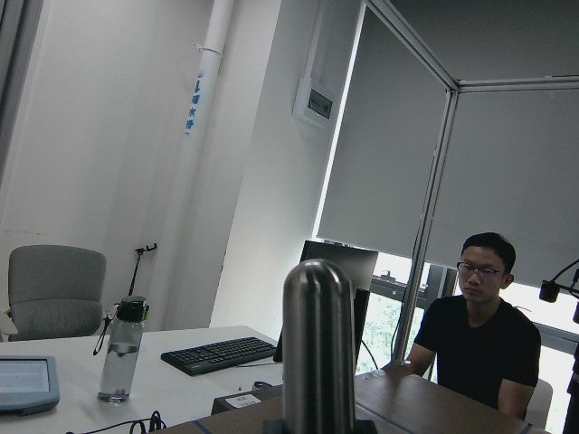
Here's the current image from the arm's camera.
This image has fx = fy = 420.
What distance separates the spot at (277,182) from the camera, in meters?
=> 2.653 meters from the camera.
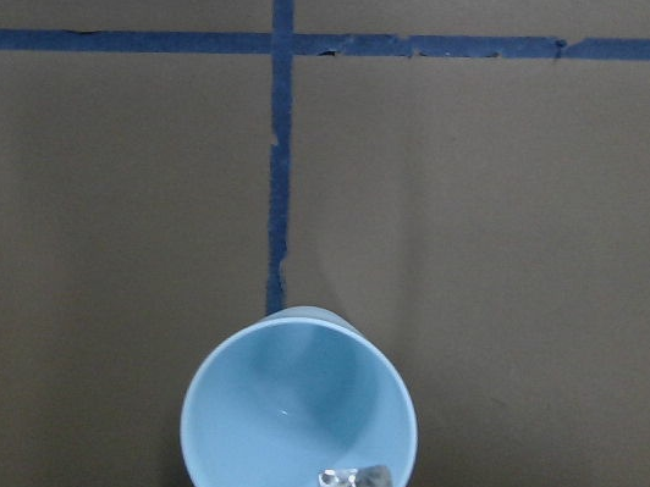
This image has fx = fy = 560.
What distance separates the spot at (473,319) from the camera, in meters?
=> 0.265 meters from the camera.
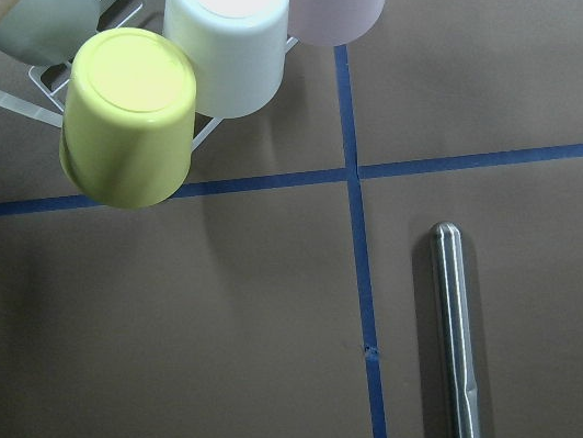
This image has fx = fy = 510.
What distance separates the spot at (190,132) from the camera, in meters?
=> 0.272 meters from the camera.
